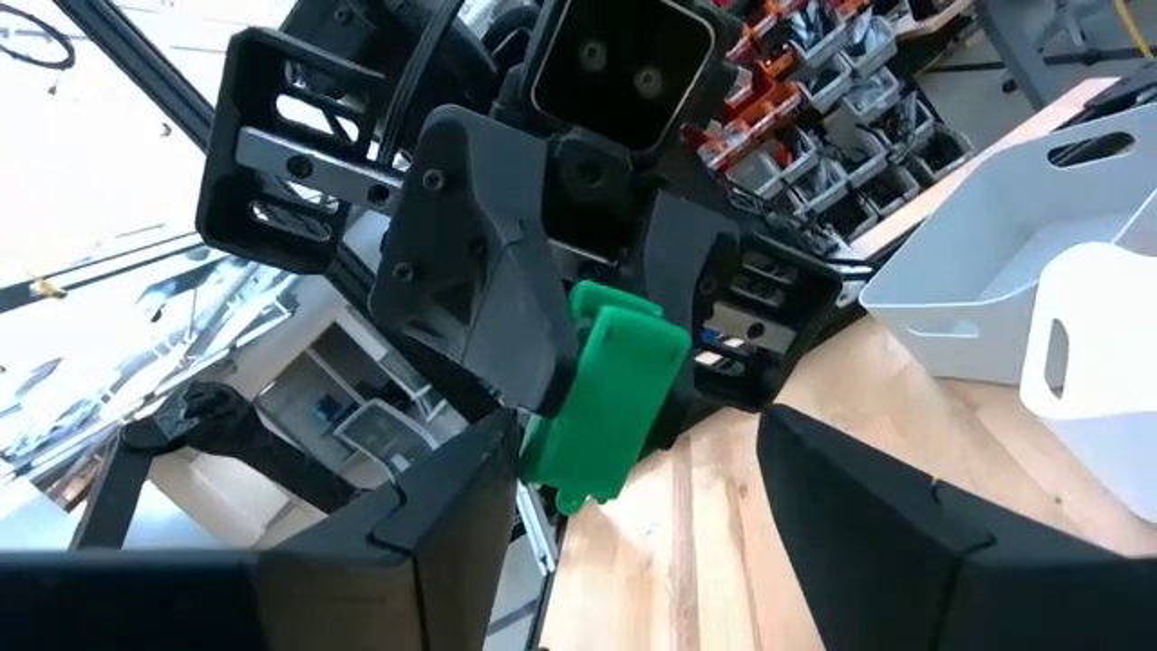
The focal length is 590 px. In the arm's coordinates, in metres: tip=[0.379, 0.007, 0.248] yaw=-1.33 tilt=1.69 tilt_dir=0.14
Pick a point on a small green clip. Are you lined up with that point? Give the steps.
Small green clip: at (584, 443)
Spot straight below the gripper: (637, 428)
Offset right in the picture ≈ -0.007 m
Offset up in the picture ≈ -0.008 m
Picture right, in the arm's axes = (cos(yaw), sin(yaw)) = (cos(-1.33), sin(-1.33)) = (0.238, -0.971)
Picture up, in the arm's axes = (-sin(yaw), cos(yaw)) = (0.971, 0.238)
Move = offset right · picture right + offset up · picture up = -0.007 · (0.238, -0.971) + (-0.008) · (0.971, 0.238) = (-0.009, 0.005) m
Goal = tip + move = (0.379, 0.007) + (-0.009, 0.005) = (0.370, 0.012) m
Length of the move = √((-0.009)² + 0.005²) = 0.010 m
Lined up (within 0.02 m)? 0.010 < 0.02, so yes
